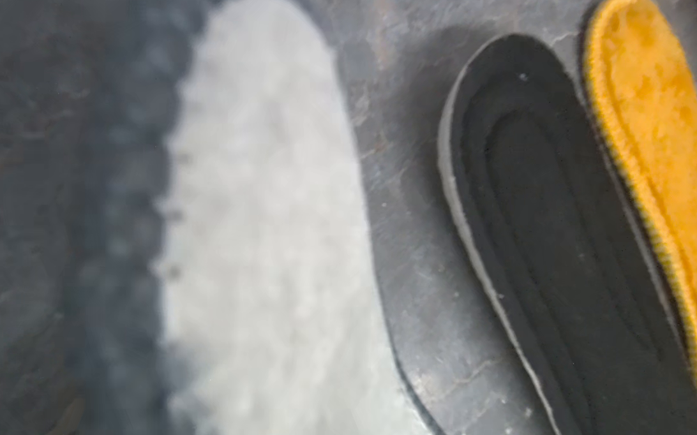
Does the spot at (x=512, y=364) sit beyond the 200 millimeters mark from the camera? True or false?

False

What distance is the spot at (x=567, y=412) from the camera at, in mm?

It's 128 millimeters away.

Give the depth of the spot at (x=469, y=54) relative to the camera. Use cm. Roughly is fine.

It's roughly 13 centimeters from the lens.

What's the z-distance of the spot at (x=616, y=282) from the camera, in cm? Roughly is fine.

The camera is 14 centimeters from the spot at (x=616, y=282).

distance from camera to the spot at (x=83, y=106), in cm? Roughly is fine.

I'd estimate 8 centimeters.

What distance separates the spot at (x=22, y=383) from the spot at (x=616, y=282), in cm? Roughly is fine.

I'd say 16 centimeters.

